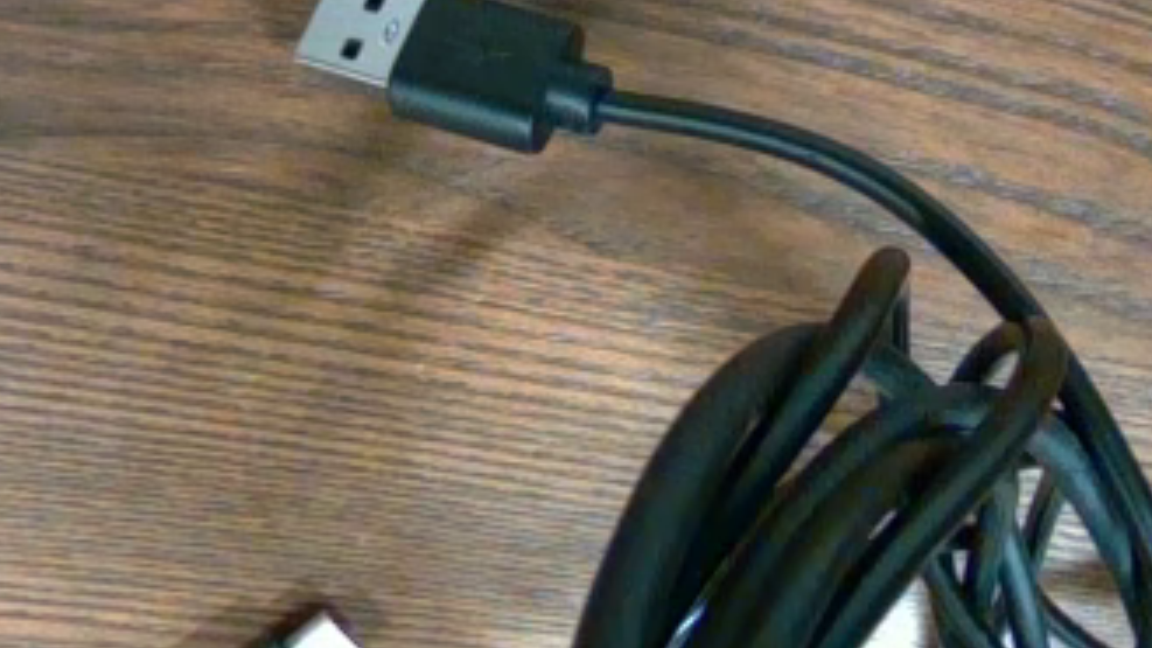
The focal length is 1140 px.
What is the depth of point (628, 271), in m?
0.148
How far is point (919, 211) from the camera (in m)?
0.141
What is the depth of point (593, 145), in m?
0.143
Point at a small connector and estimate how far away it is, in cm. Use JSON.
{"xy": [484, 75], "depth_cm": 12.4}
